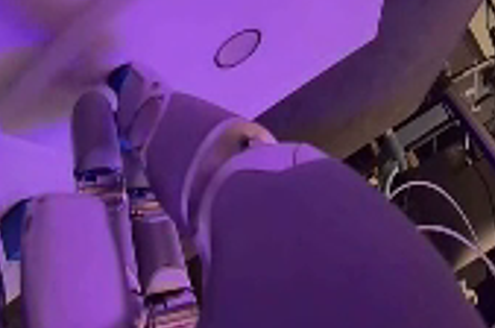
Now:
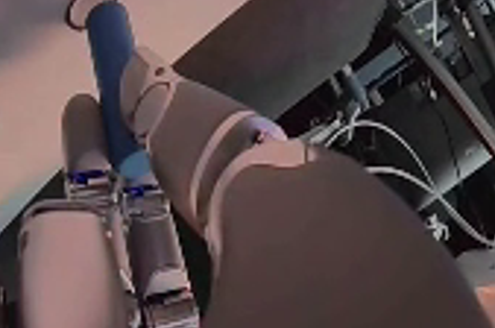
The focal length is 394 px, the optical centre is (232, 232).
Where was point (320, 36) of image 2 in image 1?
[383, 96]
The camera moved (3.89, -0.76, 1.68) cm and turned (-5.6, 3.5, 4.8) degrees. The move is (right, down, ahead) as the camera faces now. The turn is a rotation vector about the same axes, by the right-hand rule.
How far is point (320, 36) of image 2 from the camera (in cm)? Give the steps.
Match in image 1: (383, 96)
Lens distortion: too large to triangulate
Depth: about 38.9 cm
